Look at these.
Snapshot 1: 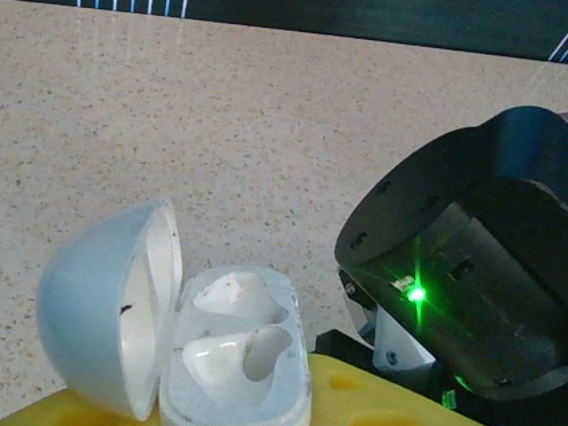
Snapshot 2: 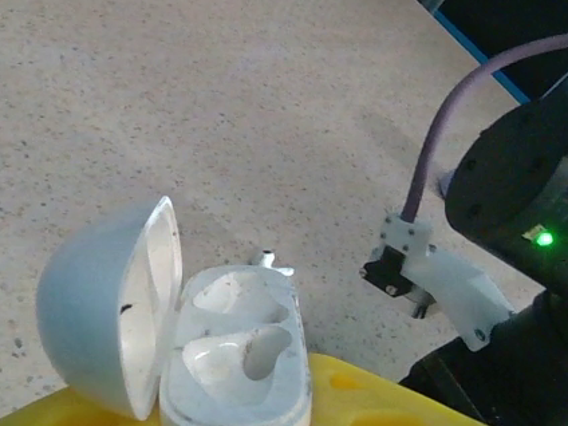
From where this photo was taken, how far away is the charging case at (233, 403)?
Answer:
6.7 centimetres.
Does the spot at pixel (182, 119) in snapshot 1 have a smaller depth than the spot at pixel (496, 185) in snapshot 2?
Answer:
No.
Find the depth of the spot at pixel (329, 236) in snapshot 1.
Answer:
42.4 centimetres.
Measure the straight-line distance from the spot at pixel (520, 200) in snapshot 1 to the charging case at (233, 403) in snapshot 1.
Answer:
9.0 centimetres.
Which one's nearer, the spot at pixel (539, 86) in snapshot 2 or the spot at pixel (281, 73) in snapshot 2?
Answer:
The spot at pixel (281, 73) in snapshot 2.
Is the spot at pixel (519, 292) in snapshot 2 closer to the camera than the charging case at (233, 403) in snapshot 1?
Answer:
No.
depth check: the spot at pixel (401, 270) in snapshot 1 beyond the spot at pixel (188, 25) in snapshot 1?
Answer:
No.
